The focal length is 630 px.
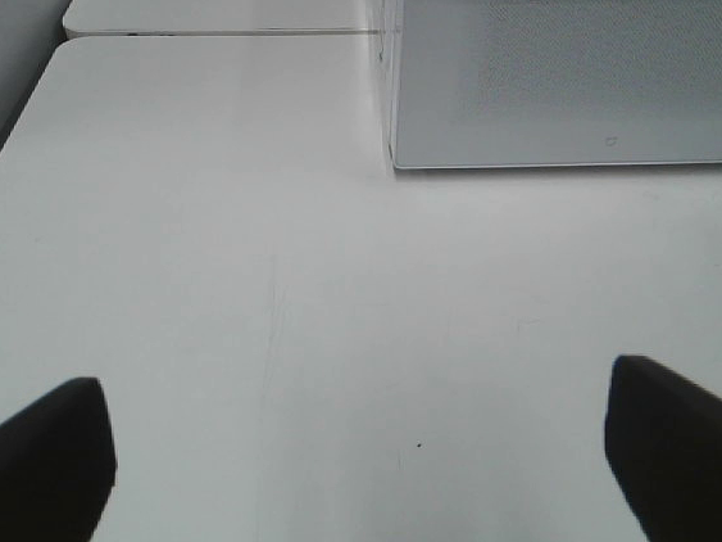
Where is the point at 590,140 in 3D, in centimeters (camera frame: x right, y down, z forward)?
(18.5, -10.5, 50.9)

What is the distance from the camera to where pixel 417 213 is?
1.678 ft

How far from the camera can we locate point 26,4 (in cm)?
65.7

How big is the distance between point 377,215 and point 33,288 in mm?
262

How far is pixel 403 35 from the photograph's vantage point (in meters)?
0.435

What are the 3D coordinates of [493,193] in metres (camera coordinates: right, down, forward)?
(0.110, -0.065, 0.525)

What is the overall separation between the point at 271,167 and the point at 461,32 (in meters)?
0.202

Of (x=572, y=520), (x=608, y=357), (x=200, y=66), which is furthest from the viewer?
(x=200, y=66)

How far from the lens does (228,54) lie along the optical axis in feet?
2.180

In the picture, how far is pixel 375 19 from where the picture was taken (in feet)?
2.314

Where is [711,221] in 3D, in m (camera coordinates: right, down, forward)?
(0.277, -0.039, 0.503)

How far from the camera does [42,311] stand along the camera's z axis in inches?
17.81

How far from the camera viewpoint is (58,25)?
0.716 m

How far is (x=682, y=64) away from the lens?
45.9 centimetres

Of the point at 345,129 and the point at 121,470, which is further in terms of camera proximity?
the point at 345,129

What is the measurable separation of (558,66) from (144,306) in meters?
0.344

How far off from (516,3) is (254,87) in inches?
11.53

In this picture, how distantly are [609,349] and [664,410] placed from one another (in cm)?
34.8

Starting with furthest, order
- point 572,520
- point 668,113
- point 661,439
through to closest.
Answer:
point 668,113, point 572,520, point 661,439

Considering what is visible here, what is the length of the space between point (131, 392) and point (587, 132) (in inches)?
15.30

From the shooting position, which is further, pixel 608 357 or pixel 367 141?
pixel 367 141

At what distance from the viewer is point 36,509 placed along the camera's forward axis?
9.6 cm

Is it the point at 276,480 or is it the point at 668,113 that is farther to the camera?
the point at 668,113
